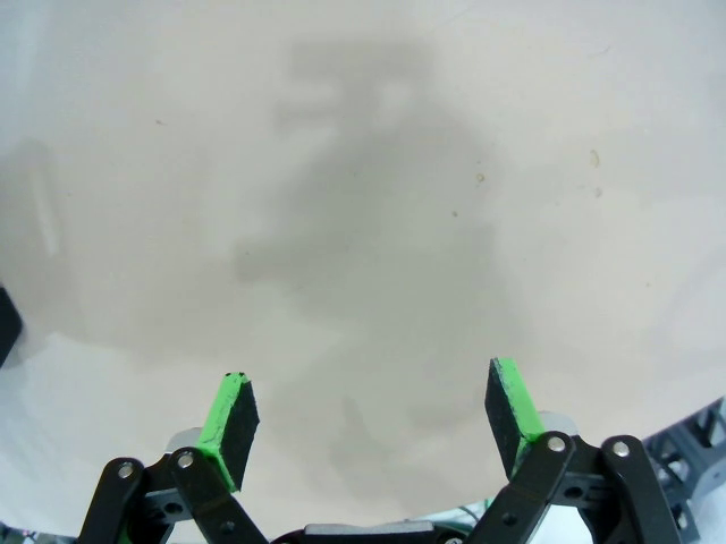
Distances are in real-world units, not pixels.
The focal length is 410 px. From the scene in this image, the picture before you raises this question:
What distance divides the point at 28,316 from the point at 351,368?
0.28 m

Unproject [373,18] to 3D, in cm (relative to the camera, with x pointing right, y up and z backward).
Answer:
(0.5, 14.5, -19.3)

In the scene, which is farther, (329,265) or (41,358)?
(41,358)

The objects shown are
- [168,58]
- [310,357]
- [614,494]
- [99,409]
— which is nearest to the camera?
[614,494]

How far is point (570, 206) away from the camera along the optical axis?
0.23m

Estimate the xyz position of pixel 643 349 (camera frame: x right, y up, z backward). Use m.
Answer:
(0.229, -0.055, -0.280)

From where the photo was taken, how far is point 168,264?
249 mm

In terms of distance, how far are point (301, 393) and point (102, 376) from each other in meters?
0.17

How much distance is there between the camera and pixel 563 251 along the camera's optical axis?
0.812 feet

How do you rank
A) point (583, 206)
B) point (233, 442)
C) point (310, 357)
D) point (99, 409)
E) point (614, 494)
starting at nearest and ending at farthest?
point (614, 494)
point (233, 442)
point (583, 206)
point (310, 357)
point (99, 409)

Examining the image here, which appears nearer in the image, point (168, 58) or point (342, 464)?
point (168, 58)

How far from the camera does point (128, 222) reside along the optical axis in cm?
23.7

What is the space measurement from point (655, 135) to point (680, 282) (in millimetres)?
120

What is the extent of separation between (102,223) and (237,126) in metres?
0.12

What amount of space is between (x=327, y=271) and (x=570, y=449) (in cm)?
18.9

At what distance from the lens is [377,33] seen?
0.20 meters

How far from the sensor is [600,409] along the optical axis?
0.30 meters

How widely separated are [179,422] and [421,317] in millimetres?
215

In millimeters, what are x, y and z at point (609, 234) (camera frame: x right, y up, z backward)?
(165, 33, -242)

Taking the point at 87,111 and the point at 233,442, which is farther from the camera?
the point at 87,111

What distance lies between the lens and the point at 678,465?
1.38 m

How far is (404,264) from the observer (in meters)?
0.25

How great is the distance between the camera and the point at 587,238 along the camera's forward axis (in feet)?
0.80
